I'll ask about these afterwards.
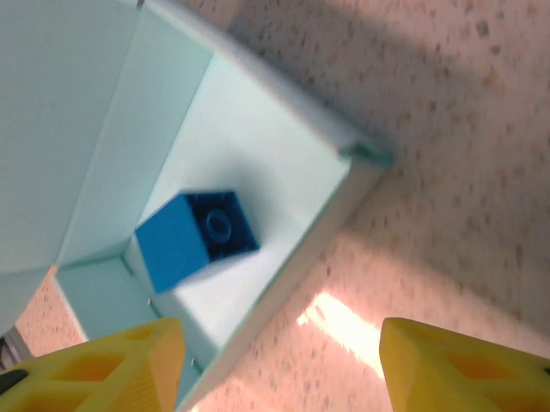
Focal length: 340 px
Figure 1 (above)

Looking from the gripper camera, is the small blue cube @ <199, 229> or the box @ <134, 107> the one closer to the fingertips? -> the small blue cube
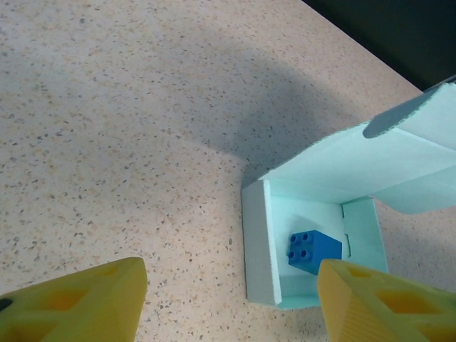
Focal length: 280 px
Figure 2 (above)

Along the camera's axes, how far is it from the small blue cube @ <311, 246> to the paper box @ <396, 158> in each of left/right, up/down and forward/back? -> 0.048 m to the right, 0.080 m up, 0.054 m back
